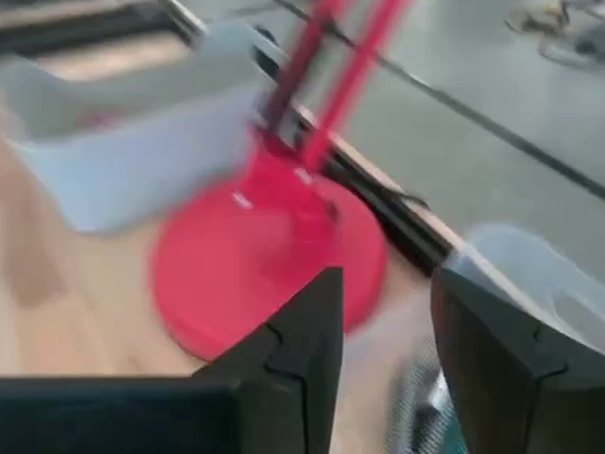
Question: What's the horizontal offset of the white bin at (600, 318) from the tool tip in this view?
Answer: 4.1 inches to the right

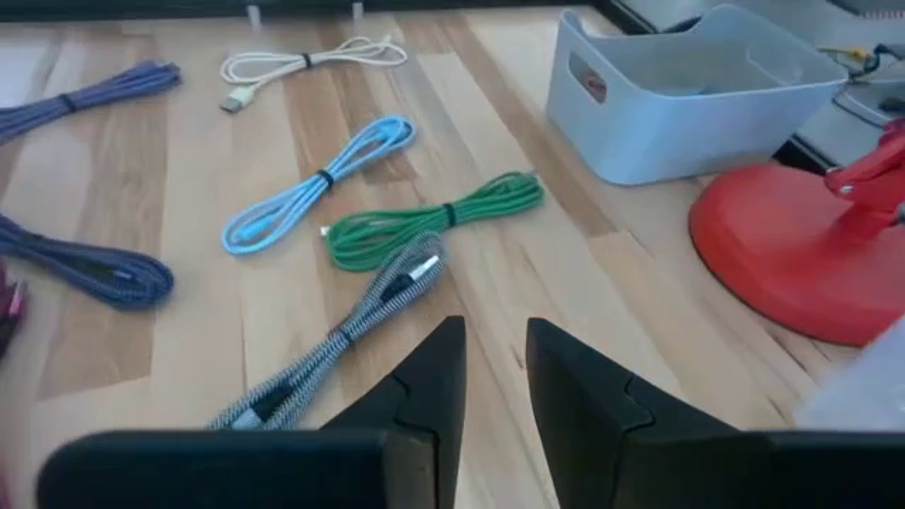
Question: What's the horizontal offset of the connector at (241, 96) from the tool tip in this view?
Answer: 7.4 inches to the left

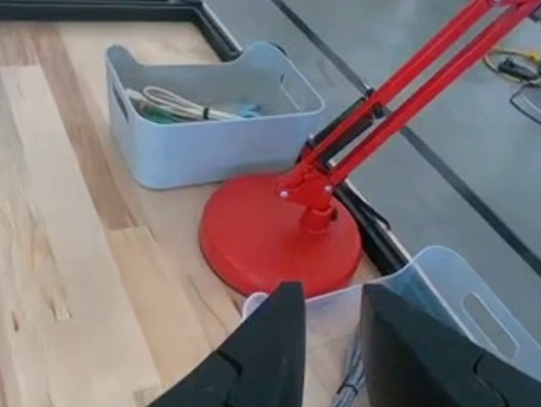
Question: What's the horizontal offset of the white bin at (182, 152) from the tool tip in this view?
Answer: 4.0 inches to the left

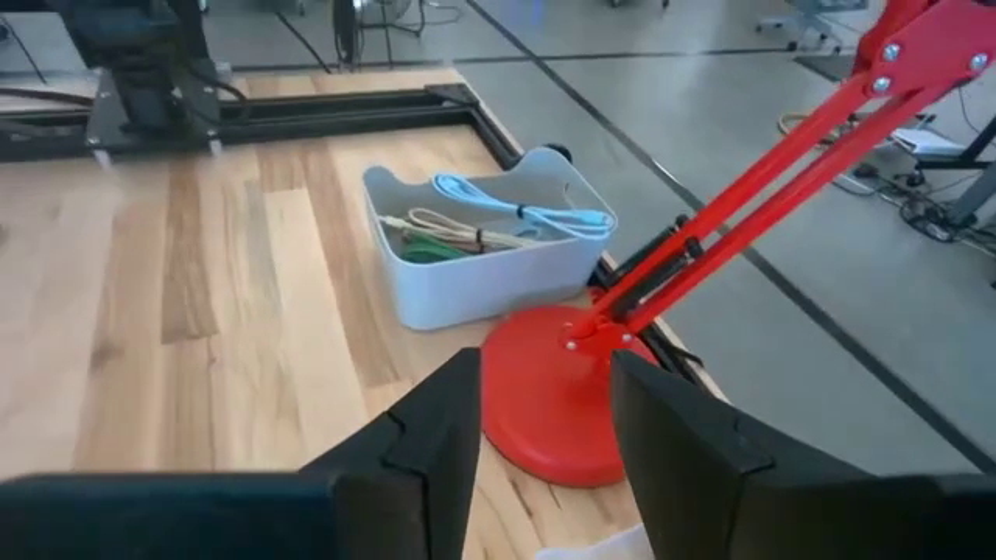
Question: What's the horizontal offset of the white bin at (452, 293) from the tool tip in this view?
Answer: 1.8 inches to the left

